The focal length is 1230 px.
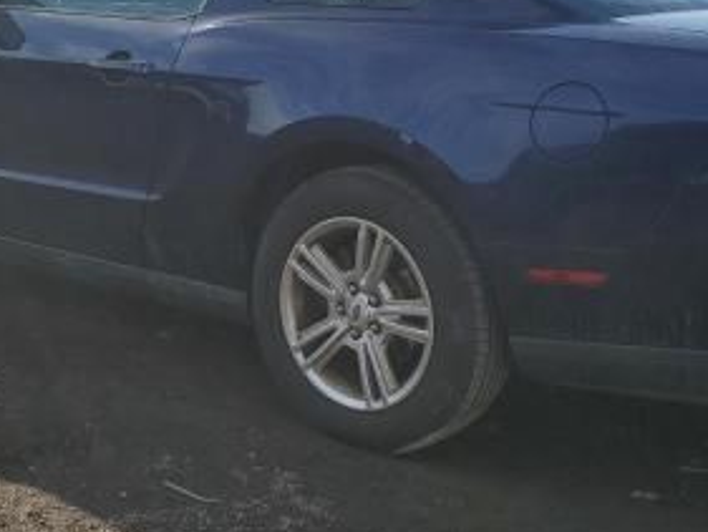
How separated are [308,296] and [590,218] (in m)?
0.92

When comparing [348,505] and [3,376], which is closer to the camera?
[348,505]

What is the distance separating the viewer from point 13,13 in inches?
163

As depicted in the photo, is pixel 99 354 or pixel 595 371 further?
pixel 99 354

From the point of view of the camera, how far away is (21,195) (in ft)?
13.3

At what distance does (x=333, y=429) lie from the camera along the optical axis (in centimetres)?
343

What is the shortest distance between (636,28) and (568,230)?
54cm

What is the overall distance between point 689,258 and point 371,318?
0.89m

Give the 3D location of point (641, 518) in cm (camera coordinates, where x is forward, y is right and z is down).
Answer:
(310, 71, 62)

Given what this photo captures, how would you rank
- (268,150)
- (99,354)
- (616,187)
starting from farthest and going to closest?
1. (99,354)
2. (268,150)
3. (616,187)

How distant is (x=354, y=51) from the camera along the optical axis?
3.29 m

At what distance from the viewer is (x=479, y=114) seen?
304cm

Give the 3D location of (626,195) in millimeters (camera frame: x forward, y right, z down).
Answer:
(2868, 633, -165)

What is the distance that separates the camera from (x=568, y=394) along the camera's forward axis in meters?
3.92

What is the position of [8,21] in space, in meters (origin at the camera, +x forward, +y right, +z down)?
(4.14, -1.17, -0.83)

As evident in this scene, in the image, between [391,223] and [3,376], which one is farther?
[3,376]

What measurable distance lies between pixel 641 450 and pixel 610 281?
2.55 ft

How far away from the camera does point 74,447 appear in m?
3.36

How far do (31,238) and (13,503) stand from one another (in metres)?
1.26

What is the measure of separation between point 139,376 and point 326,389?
29.0 inches

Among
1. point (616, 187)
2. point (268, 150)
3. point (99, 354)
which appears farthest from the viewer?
point (99, 354)

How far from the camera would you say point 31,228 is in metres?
4.06

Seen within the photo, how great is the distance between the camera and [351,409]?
339 centimetres
